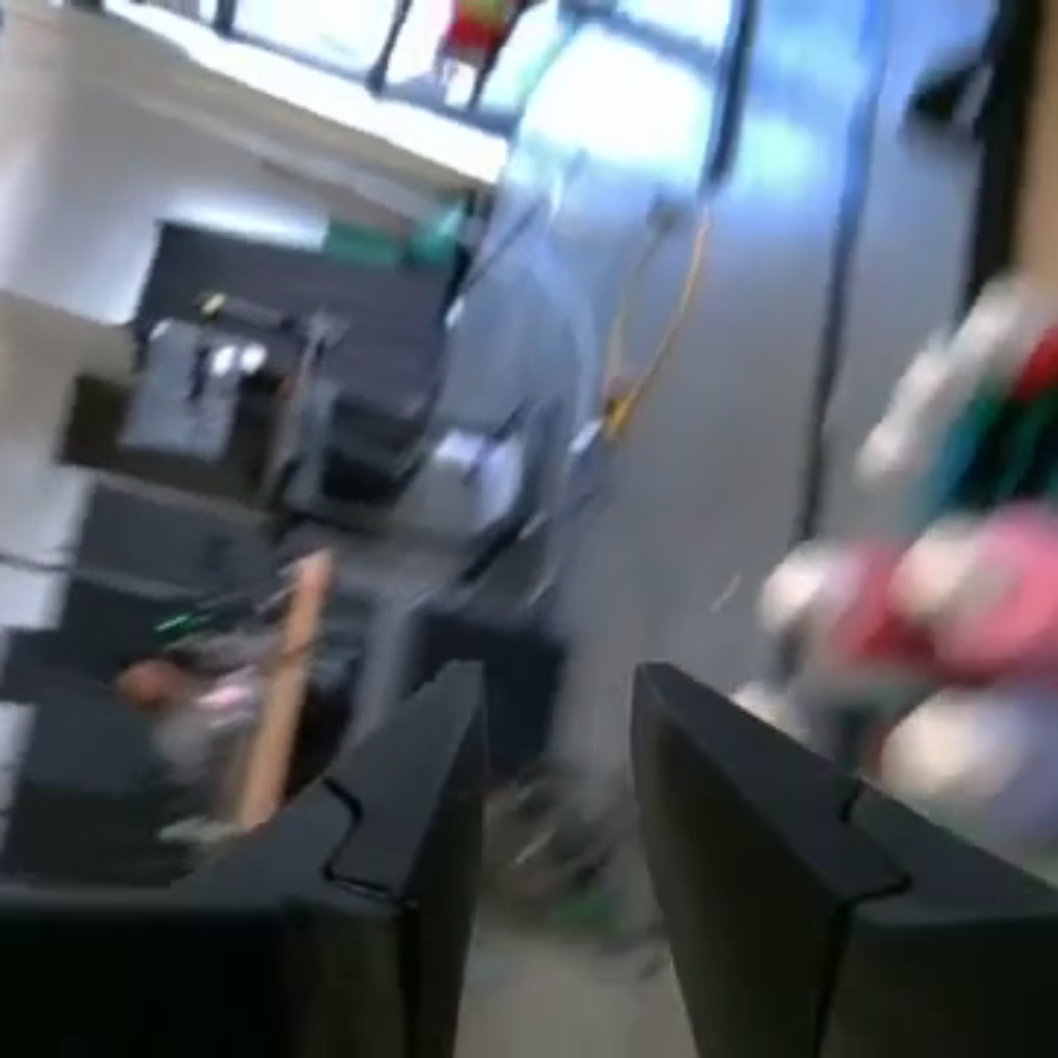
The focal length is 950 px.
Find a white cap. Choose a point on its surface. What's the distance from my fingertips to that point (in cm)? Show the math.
Where the fingertips would meet: pixel (555, 704), depth ≈ 11.0 cm
White cap: pixel (950, 759), depth ≈ 29.4 cm
Forward = object depth - fingertip depth = 29.4 - 11.0 = 18.4 cm
Right of the fingertips ≈ 14.0 cm
Down from the fingertips ≈ 5.0 cm
Distance = √(forward² + right² + down²) = √(18.4² + 14.0² + 5.0²) = 23.7 cm
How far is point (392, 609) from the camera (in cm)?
302.7
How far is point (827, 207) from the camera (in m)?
2.236
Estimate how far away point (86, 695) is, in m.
3.974
